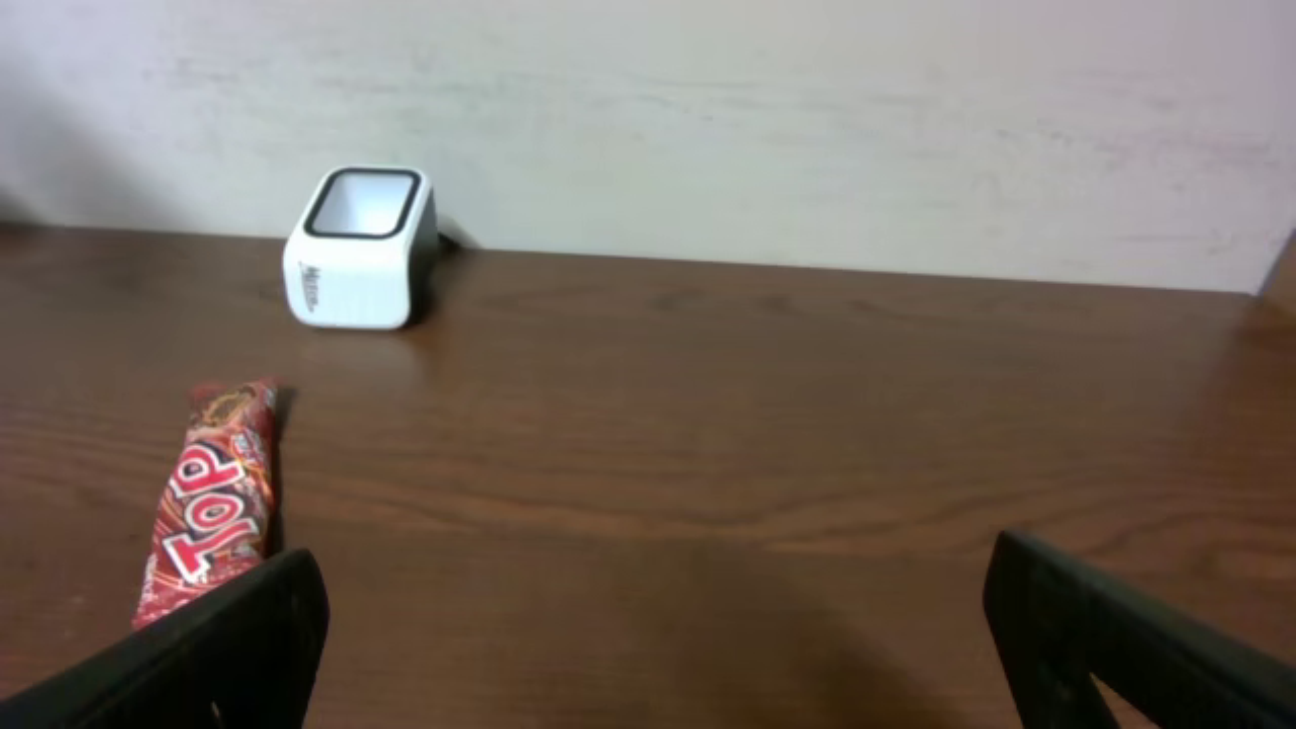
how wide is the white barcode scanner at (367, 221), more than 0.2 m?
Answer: No
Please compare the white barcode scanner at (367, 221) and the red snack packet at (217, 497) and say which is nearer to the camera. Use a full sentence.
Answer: Weighing the white barcode scanner at (367, 221) against the red snack packet at (217, 497) for camera distance, the nearer is the red snack packet.
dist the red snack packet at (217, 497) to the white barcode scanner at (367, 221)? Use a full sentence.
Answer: From the red snack packet at (217, 497) to the white barcode scanner at (367, 221) it is 242 mm.
